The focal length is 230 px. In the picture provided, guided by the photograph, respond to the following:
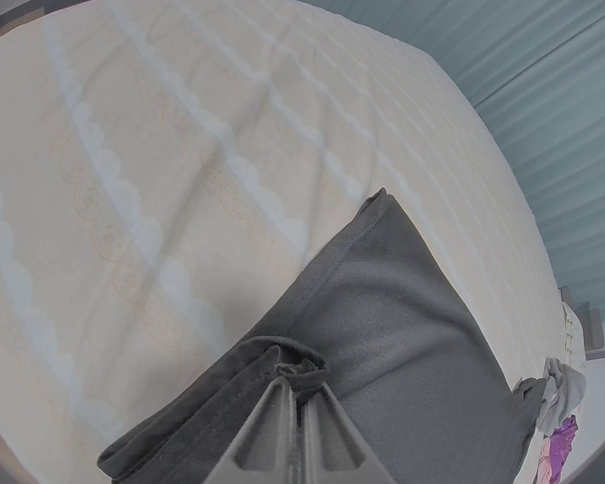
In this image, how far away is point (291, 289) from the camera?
141mm

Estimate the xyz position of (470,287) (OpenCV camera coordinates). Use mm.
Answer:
(217, 54, 254)

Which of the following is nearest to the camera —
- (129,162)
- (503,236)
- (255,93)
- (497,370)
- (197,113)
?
(129,162)

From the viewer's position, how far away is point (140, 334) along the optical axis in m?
0.10

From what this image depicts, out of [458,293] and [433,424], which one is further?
[458,293]

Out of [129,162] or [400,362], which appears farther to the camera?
[400,362]

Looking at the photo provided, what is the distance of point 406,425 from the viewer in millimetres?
143

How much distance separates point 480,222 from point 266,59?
39.9 centimetres

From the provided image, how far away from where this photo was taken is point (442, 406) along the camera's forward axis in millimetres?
166

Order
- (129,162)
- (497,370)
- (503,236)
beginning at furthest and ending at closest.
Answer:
(503,236)
(497,370)
(129,162)

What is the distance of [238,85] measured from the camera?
0.18 m

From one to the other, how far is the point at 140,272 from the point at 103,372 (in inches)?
2.18

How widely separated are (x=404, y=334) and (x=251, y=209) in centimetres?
15.1

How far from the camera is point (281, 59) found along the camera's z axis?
0.755 ft

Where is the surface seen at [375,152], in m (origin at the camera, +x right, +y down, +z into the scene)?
(0.079, -0.098, 0.239)

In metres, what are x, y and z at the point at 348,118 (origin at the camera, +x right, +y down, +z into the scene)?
(0.050, -0.139, 0.241)

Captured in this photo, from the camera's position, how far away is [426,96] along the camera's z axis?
1.486ft

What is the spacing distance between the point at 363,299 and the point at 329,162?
0.388ft

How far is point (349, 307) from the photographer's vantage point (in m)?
0.15

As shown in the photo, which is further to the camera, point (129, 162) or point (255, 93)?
point (255, 93)

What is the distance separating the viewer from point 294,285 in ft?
0.47

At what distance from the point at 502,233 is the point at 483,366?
317 millimetres

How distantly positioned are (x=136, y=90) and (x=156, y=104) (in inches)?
0.99
